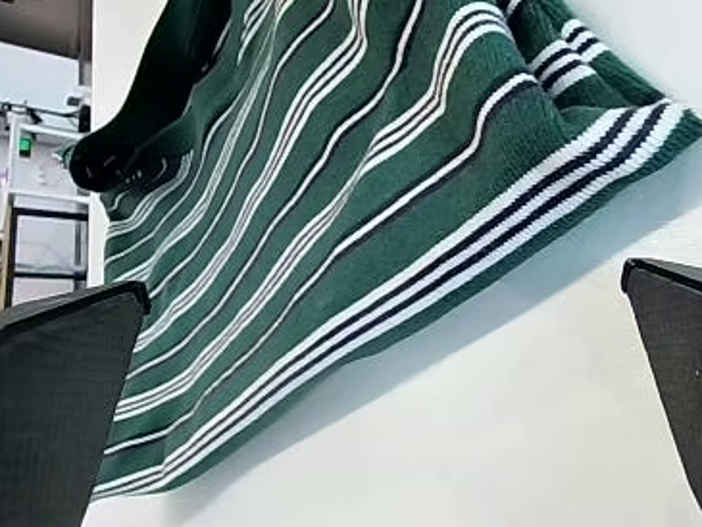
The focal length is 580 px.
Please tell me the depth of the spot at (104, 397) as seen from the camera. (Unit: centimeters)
It's roughly 8.5 centimetres from the lens.

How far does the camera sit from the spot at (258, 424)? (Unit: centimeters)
Close to 22.2 centimetres.

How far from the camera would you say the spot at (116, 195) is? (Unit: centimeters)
That's 39.1 centimetres.

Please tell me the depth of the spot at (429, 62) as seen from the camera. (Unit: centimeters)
Estimated at 15.2 centimetres.

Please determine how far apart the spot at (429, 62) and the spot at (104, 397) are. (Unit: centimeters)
Around 11.4 centimetres.

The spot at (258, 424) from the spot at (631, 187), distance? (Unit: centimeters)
It comes to 15.9 centimetres.

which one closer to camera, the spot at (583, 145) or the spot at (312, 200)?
The nearer one is the spot at (583, 145).

